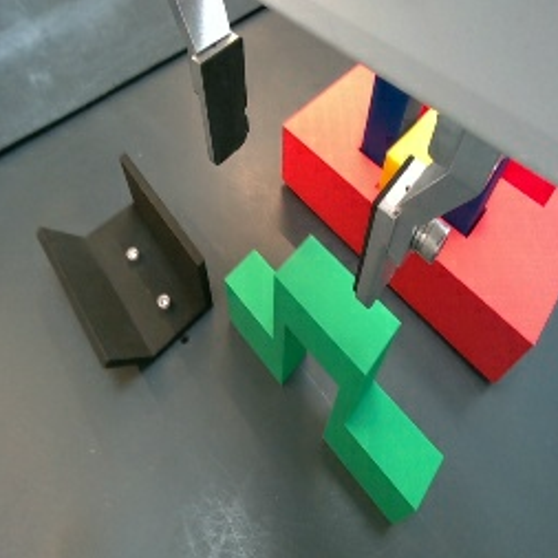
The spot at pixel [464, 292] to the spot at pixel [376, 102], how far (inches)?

4.9 inches

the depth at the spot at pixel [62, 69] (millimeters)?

386 millimeters

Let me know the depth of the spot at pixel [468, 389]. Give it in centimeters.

26.2 centimeters

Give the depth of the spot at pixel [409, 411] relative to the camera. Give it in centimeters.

25.4 centimeters

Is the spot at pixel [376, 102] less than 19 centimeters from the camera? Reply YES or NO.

NO

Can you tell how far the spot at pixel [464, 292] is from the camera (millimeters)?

242 millimeters

